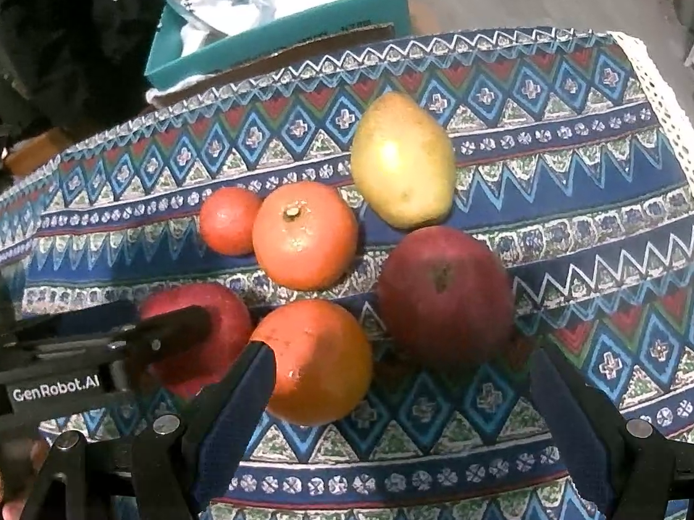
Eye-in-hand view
Planning a pinch grasp: is the red apple located at (443,288) narrower than the 10 cm finger gap?
yes
What distance separates the orange located at (323,353) from the red apple located at (443,288)?
They're about 6.2 cm apart.
Depth reading at the orange located at (323,353)?
Around 16.6 cm.
